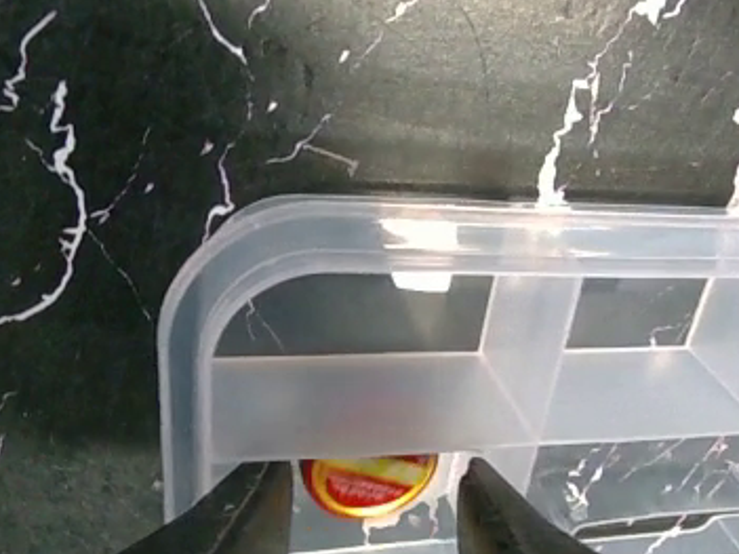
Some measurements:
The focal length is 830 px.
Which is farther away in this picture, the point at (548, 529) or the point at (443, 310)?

The more distant is the point at (443, 310).

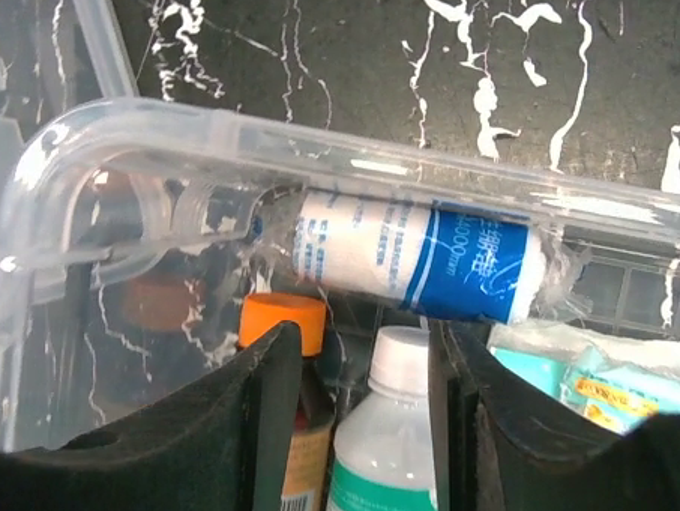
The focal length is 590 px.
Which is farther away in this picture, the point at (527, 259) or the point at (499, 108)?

The more distant is the point at (499, 108).

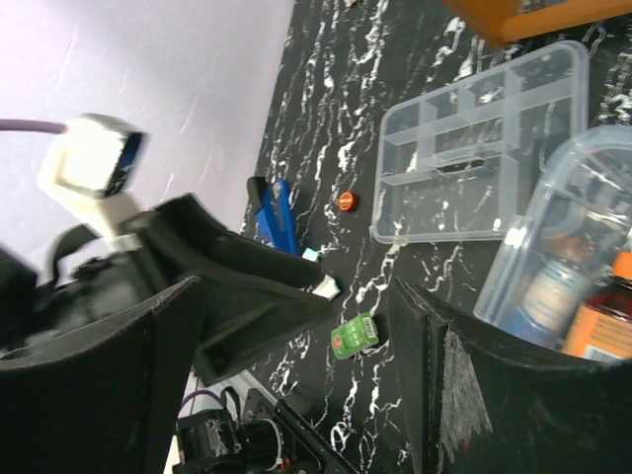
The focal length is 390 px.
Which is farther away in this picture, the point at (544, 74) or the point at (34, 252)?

The more distant is the point at (34, 252).

